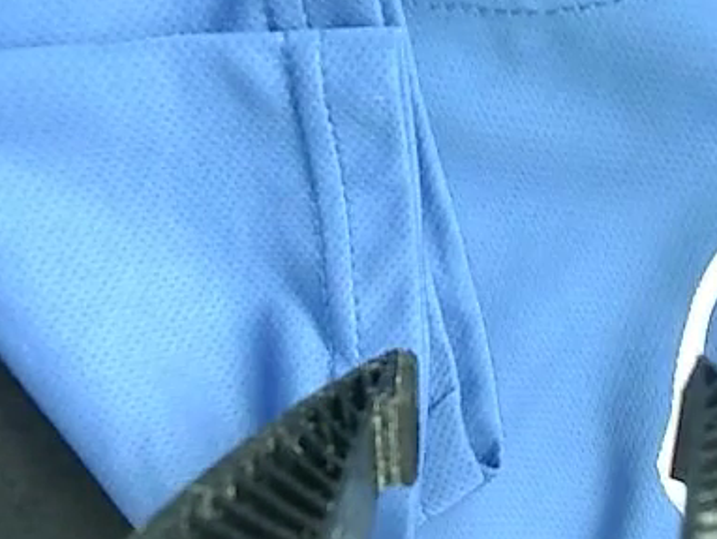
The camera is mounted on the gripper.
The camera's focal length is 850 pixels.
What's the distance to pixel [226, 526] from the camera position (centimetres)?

10 centimetres.

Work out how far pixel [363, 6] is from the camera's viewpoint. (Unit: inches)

6 inches.

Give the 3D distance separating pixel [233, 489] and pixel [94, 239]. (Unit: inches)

3 inches.

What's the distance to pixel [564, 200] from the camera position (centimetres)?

16 centimetres.

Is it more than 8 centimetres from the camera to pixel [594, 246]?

Yes.

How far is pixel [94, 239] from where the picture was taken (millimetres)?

155 millimetres.

